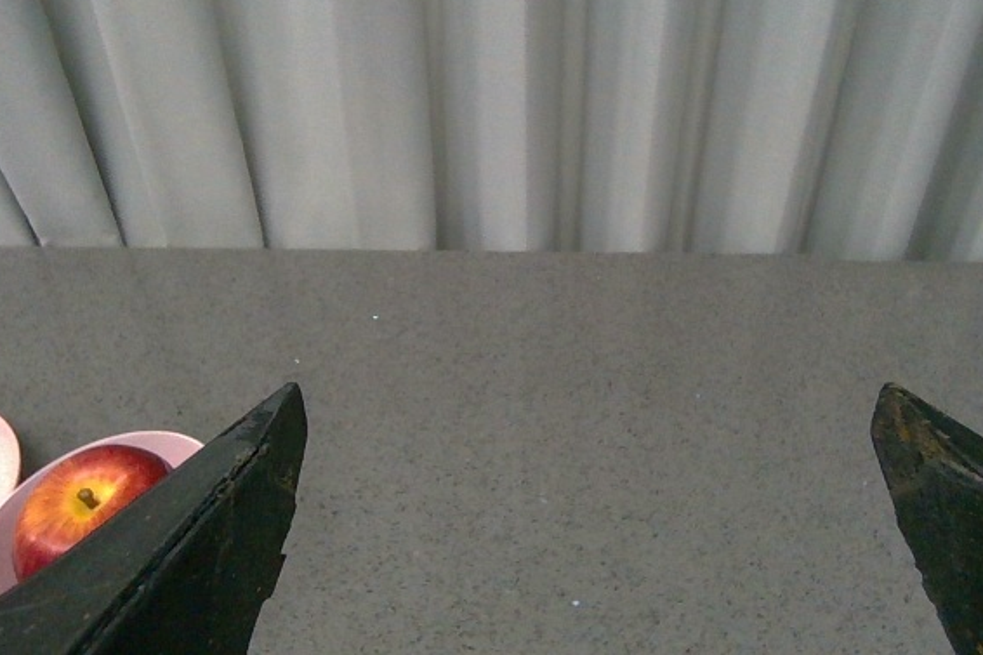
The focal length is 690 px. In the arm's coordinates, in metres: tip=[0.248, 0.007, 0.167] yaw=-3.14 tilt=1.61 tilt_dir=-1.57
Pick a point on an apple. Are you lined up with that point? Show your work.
Apple: pixel (99, 480)
Spot straight below the gripper: below the image
Gap right in the image: about -0.228 m
Gap up in the image: about 0.175 m
Image right, in the arm's axes = (cos(yaw), sin(yaw)) = (cos(-3.14), sin(-3.14)) = (-1.000, -0.002)
Image up, in the arm's axes = (-sin(yaw), cos(yaw)) = (0.002, -1.000)
Move = gap right * image right + gap up * image up = -0.228 * (-1.000, -0.002) + 0.175 * (0.002, -1.000) = (0.228, -0.175) m
New position = tip + move = (0.248, 0.007) + (0.228, -0.175) = (0.476, -0.168) m
Length of the move = sqrt(0.228^2 + (-0.175)^2) = 0.287 m
Lined up (within 0.02 m)? 0.287 >= 0.02, so no
